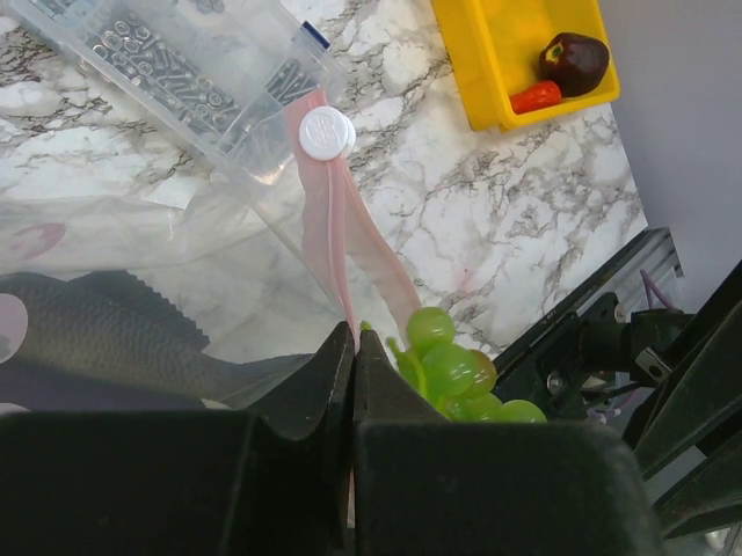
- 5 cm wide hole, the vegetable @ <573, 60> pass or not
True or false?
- false
